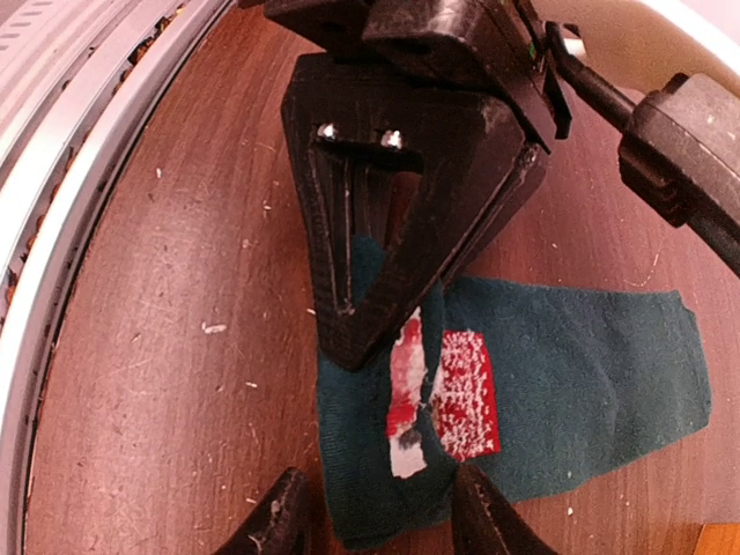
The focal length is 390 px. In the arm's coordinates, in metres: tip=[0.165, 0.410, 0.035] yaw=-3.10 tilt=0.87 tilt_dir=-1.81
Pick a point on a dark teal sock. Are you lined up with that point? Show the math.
Dark teal sock: at (599, 372)
Going straight down, the gripper lands at: (379, 485)
Gap right in the picture ≈ 0.104 m
Gap up in the picture ≈ 0.033 m
Picture right, in the arm's axes = (cos(yaw), sin(yaw)) = (cos(-3.10), sin(-3.10)) = (-0.999, -0.042)
Picture up, in the arm's axes = (-sin(yaw), cos(yaw)) = (0.042, -0.999)
Move = gap right × picture right + gap up × picture up = 0.104 × (-0.999, -0.042) + 0.033 × (0.042, -0.999) = (-0.103, -0.037) m
Target = tip + move = (0.165, 0.410) + (-0.103, -0.037) = (0.062, 0.373) m
Length of the move = √((-0.103)² + (-0.037)²) = 0.109 m
Lined up (within 0.02 m)? 0.109 ≥ 0.02, so no
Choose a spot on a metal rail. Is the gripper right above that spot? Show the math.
Metal rail: at (58, 185)
Going straight down, the gripper lands at: (379, 485)
Gap right in the picture ≈ -0.123 m
Gap up in the picture ≈ 0.093 m
Picture right, in the arm's axes = (cos(yaw), sin(yaw)) = (cos(-3.10), sin(-3.10)) = (-0.999, -0.042)
Picture up, in the arm's axes = (-sin(yaw), cos(yaw)) = (0.042, -0.999)
Move = gap right × picture right + gap up × picture up = -0.123 × (-0.999, -0.042) + 0.093 × (0.042, -0.999) = (0.127, -0.088) m
Target = tip + move = (0.165, 0.410) + (0.127, -0.088) = (0.292, 0.322) m
Length of the move = √(0.127² + (-0.088)²) = 0.155 m
Lined up (within 0.02 m)? 0.155 ≥ 0.02, so no
